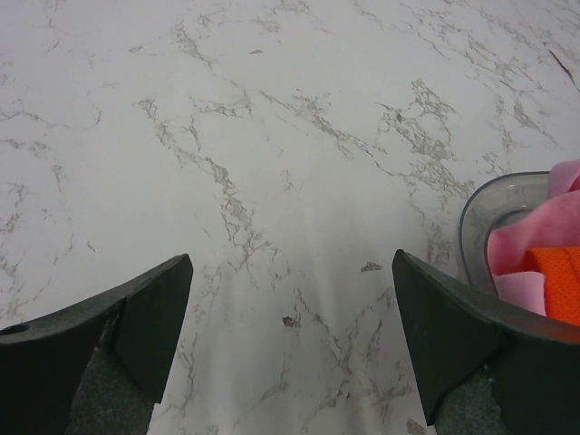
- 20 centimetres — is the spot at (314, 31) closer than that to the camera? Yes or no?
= no
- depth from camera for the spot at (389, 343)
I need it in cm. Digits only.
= 20.6
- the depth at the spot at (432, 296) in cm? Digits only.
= 10.9
